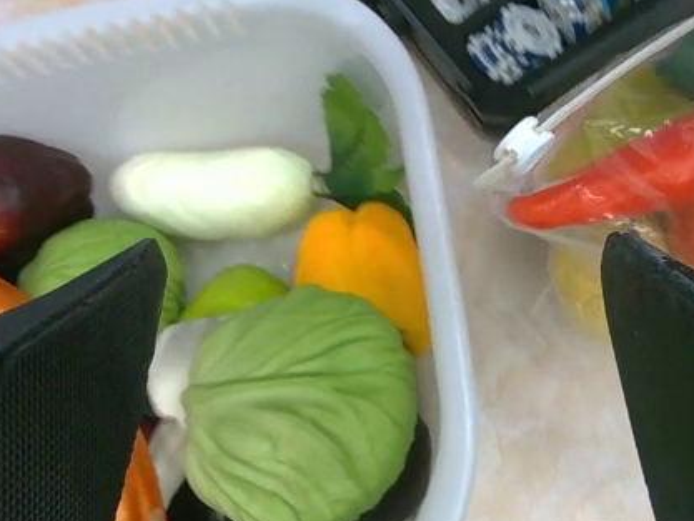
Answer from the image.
(1) To head to the white basket at column 182, row 67, should the pale vegetable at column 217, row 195 move down or up in the image?
1. down
2. up
Solution: 2
(2) Based on the image, is the pale vegetable more than 3 centimetres across?
1. Yes
2. No
Solution: 1
